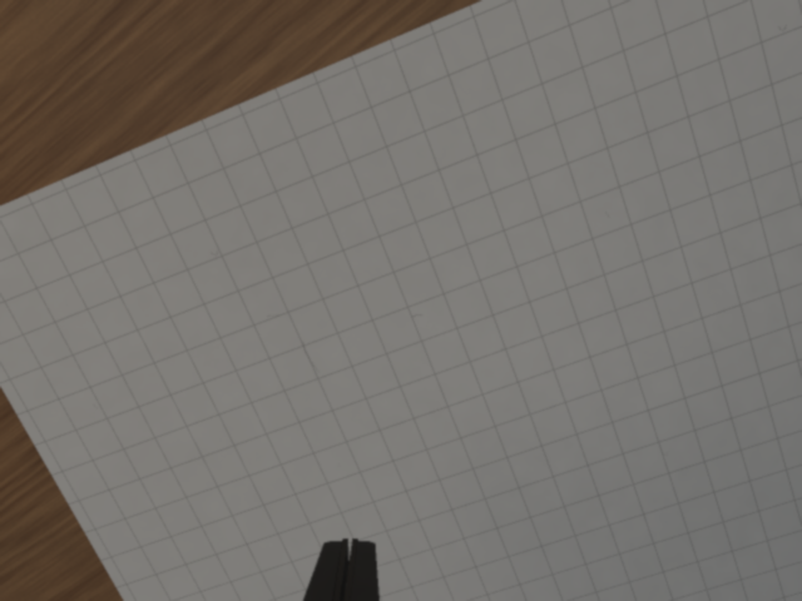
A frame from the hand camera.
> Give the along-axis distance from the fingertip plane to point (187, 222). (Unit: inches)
3.4 inches
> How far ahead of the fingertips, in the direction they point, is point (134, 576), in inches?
3.5 inches
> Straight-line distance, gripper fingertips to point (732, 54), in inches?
6.4 inches
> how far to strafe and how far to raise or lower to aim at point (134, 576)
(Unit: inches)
left by 3.3 inches and down by 2.9 inches
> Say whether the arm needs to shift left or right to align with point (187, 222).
left
